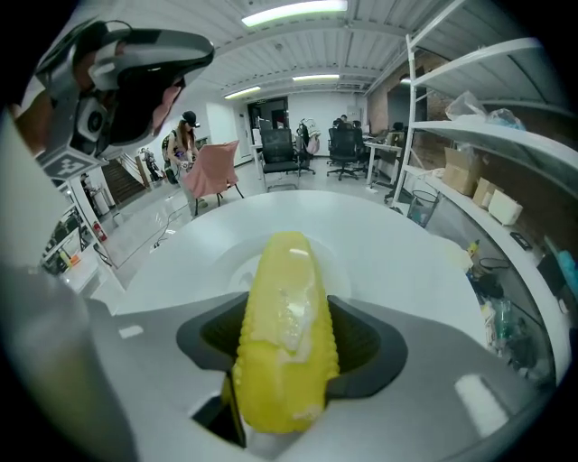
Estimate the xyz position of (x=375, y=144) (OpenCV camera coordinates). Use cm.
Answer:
(136.1, -135.8, 178.1)

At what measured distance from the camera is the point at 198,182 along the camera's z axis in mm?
1356

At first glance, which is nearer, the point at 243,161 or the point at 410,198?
the point at 410,198

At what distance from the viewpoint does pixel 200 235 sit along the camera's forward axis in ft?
0.717

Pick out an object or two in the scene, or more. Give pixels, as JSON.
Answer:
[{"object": "round table", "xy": [406, 262]}, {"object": "white plate", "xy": [228, 269]}]

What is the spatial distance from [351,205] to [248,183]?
2.783 m

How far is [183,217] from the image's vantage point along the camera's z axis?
1.739m

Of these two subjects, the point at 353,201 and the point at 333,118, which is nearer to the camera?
the point at 353,201

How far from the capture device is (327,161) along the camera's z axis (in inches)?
151.64

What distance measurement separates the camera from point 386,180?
7.854 feet

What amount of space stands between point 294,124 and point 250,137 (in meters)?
2.066

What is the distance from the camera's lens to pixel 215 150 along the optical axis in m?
1.174

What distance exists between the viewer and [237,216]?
0.257m

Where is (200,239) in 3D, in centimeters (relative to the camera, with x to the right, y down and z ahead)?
(-15.6, 1.9, 20.9)

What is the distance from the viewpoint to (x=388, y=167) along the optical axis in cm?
235.2

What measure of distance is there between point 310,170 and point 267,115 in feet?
11.502

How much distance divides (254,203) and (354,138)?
9.851ft

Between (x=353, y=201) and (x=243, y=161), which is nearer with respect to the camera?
(x=353, y=201)
